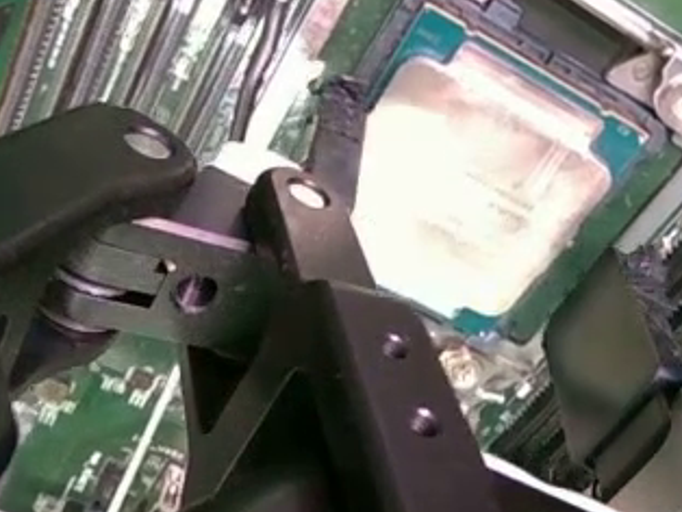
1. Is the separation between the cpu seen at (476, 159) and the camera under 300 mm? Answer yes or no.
yes
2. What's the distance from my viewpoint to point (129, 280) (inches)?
4.0 in
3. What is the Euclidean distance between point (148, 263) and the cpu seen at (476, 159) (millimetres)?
67 mm
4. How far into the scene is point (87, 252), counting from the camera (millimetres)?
98 mm
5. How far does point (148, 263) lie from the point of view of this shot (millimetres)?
100 mm
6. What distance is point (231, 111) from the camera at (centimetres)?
15.4 cm
